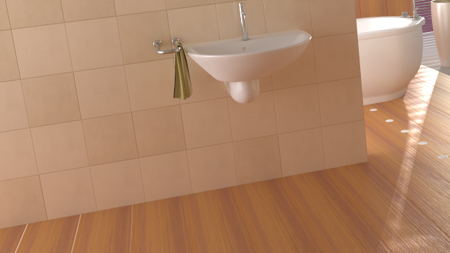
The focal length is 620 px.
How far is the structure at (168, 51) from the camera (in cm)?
322.5
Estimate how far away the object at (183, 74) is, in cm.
325.6
